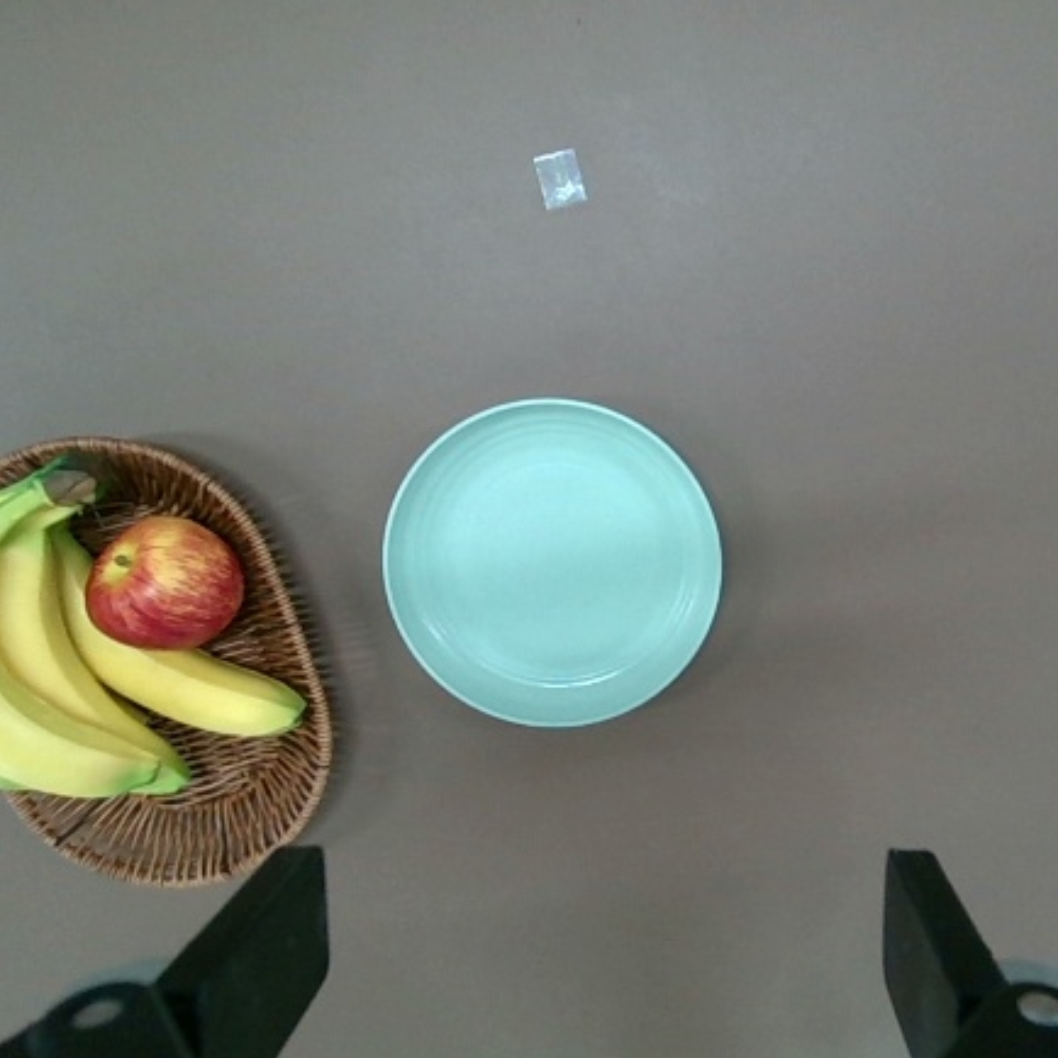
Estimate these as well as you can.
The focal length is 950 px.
- Not the length, the width: how wide is the plate at [549, 532]?
- ~19.8 centimetres
- How far is the plate at [549, 532] from me, looking through this camera?
- ~57.2 centimetres
- Tell me the distance from the viewpoint to the brown wicker basket.
- ~58.9 centimetres
